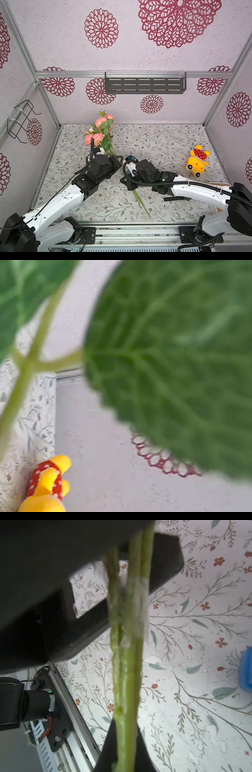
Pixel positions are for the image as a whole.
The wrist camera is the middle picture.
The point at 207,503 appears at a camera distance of 74 centimetres.
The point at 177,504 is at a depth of 74 centimetres.
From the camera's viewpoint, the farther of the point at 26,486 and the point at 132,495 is the point at 132,495.
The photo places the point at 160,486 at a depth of 76 centimetres.
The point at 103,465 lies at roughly 79 centimetres from the camera.
